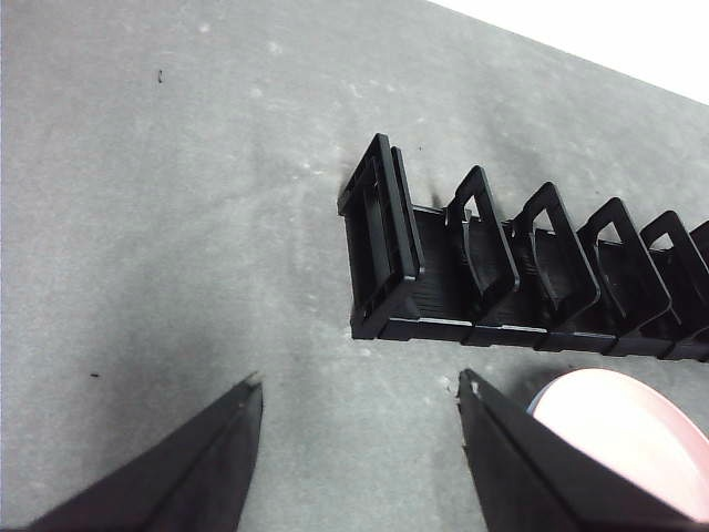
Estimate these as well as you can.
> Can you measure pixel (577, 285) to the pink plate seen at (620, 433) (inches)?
Approx. 4.5 in.
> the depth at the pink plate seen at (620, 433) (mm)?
Approx. 373 mm.
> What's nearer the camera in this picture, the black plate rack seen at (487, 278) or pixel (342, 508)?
Pixel (342, 508).
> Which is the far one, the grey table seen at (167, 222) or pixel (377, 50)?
Pixel (377, 50).
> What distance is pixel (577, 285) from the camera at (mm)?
Approx. 380 mm.
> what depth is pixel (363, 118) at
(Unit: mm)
Approx. 484 mm.
